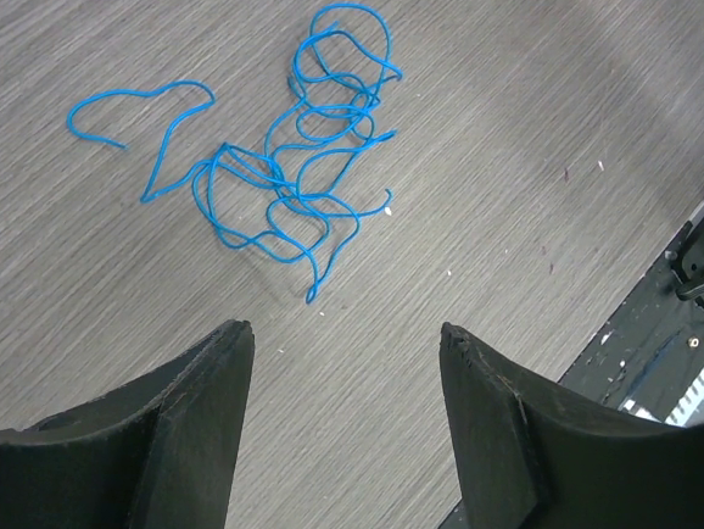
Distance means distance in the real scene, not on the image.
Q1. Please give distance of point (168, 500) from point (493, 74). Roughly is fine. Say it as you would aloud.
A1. Three hundred forty-two millimetres

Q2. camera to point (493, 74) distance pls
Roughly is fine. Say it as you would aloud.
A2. Three hundred forty-two millimetres

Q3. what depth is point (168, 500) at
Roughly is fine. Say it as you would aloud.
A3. Eighty millimetres

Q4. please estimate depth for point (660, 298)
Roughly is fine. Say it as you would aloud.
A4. Three hundred ninety-five millimetres

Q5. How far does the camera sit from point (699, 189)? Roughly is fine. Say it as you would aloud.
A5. Four hundred eight millimetres

